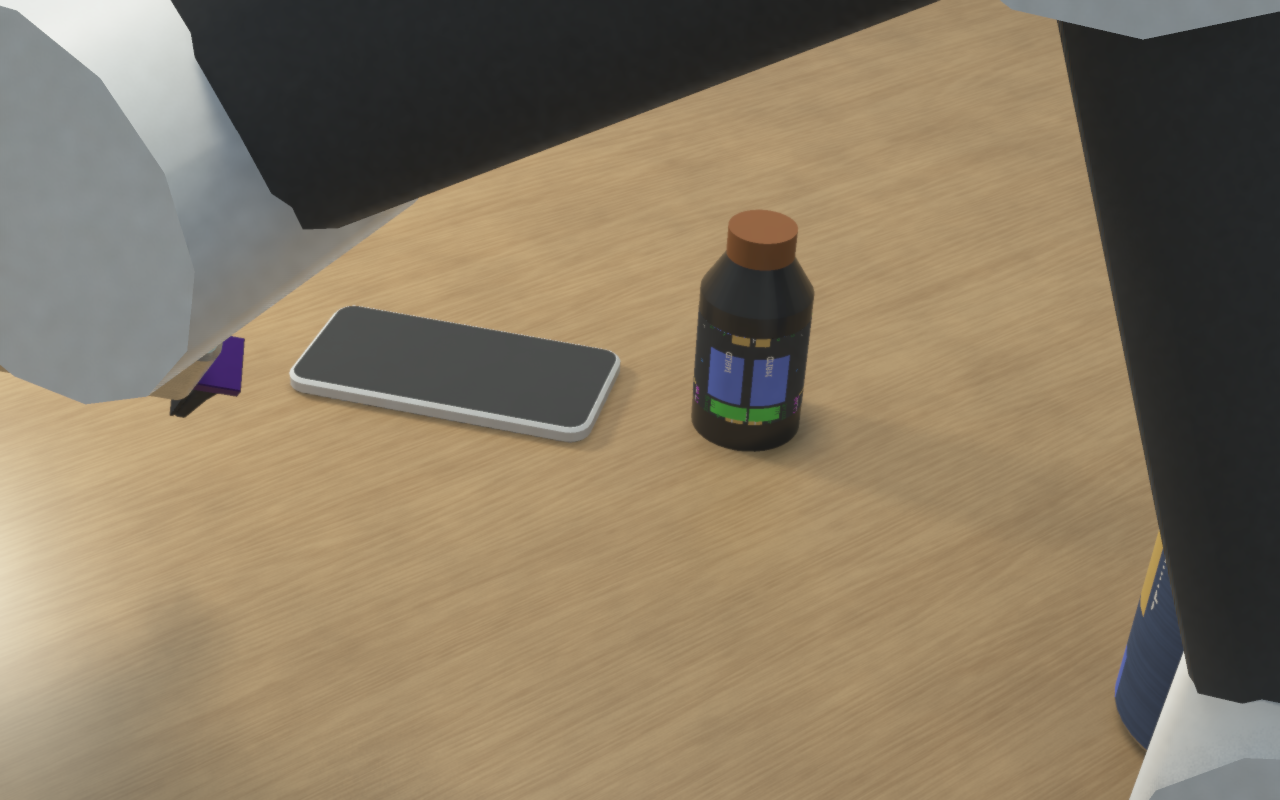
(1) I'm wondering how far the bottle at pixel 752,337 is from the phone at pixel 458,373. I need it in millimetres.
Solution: 148
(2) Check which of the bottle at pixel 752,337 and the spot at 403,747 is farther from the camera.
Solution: bottle at pixel 752,337
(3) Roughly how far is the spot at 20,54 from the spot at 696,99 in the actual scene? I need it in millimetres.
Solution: 719
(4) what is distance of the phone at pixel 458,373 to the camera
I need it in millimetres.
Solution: 783
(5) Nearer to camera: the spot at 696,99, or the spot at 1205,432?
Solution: spot at 1205,432
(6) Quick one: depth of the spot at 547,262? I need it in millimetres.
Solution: 886
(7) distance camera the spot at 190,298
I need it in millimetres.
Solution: 386
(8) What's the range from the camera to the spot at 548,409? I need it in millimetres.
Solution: 762
